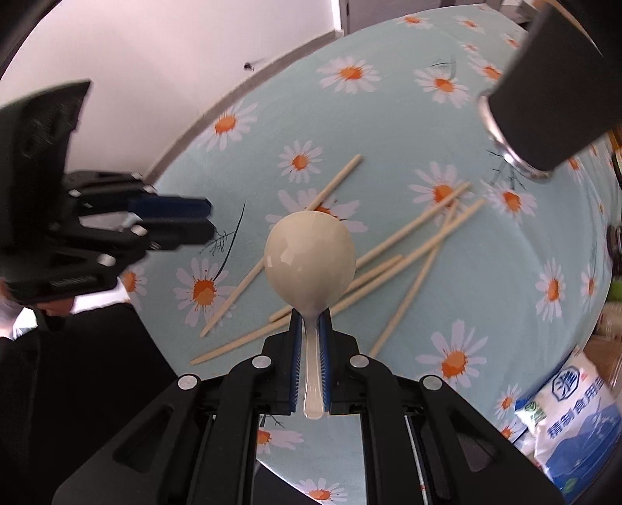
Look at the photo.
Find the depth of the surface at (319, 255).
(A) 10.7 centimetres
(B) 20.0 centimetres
A
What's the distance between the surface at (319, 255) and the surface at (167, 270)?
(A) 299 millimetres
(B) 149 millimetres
B
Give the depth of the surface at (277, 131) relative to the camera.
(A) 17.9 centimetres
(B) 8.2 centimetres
A
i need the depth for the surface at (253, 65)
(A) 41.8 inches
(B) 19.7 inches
A
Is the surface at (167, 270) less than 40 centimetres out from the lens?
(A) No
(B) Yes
B
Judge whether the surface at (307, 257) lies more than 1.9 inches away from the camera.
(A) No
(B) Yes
B
